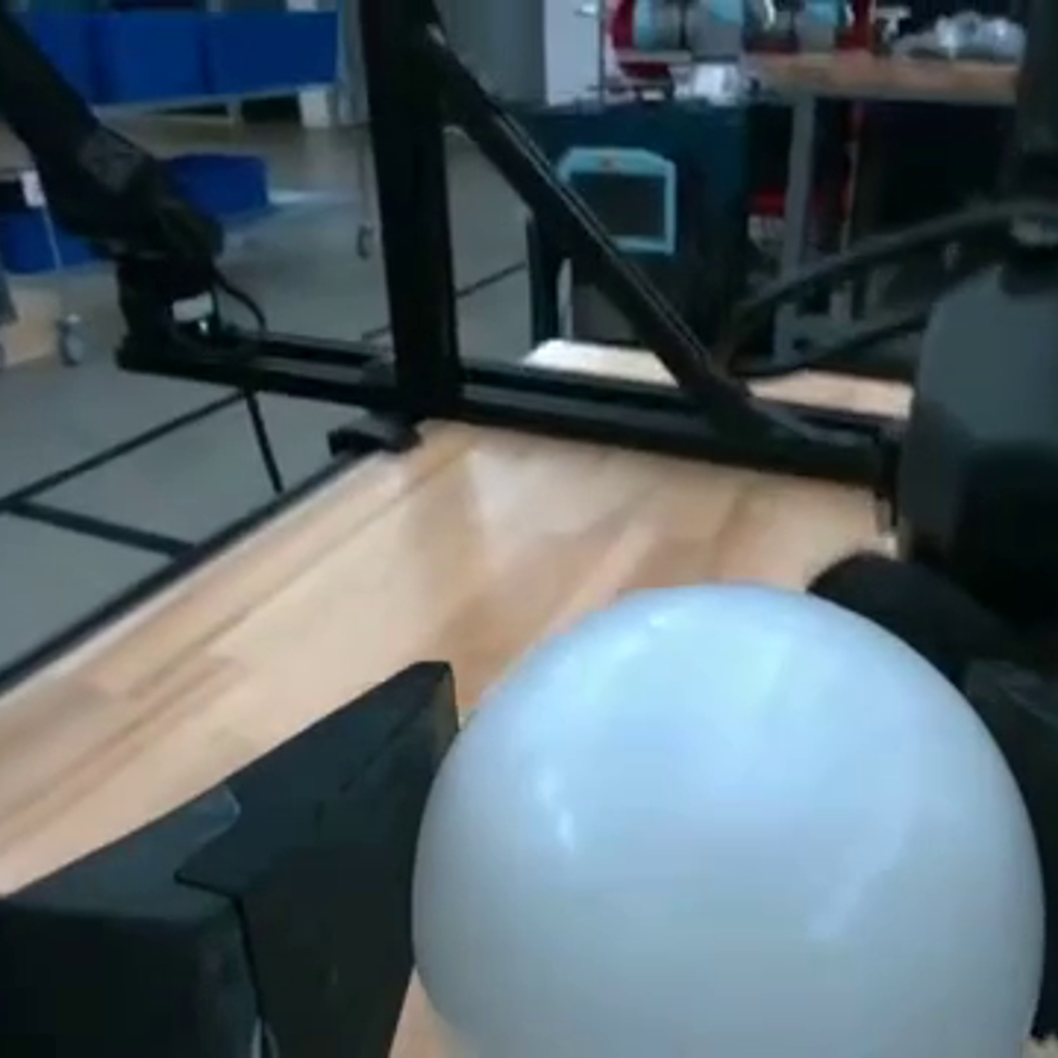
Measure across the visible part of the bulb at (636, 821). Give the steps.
Actual size ≈ 5.4 cm
Opposite edges: (424, 821), (1027, 821)
Size in pixels = 1027 − 424 = 603 px
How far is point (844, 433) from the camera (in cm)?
55.1
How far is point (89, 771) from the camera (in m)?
0.339
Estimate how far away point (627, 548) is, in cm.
48.5
